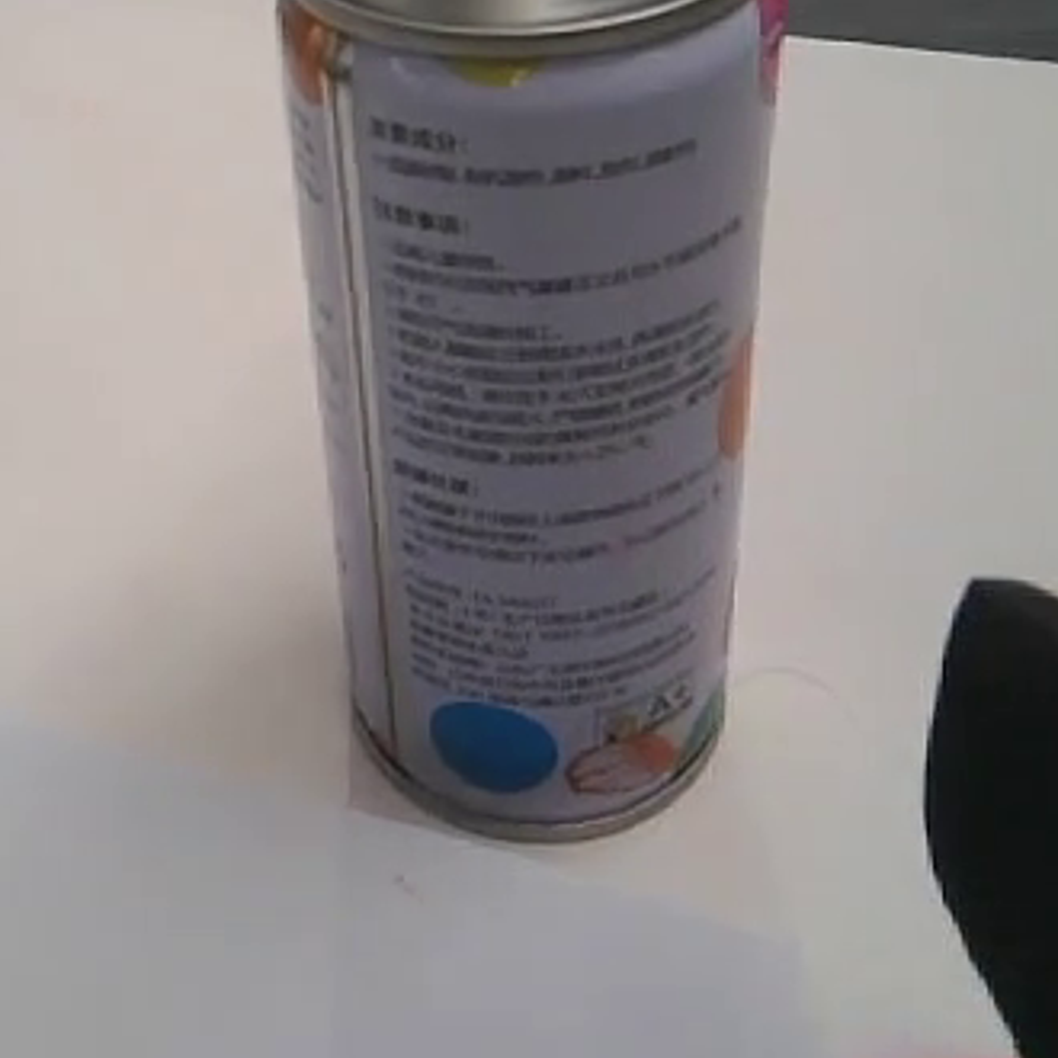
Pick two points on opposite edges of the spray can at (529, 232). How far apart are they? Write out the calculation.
Physical size ≈ 5.5 cm
Endpoints: (302, 232), (758, 232)
Apparent size = 758 - 302 = 456 px
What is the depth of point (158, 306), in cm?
36.1
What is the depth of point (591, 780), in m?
0.23
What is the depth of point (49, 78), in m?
0.46
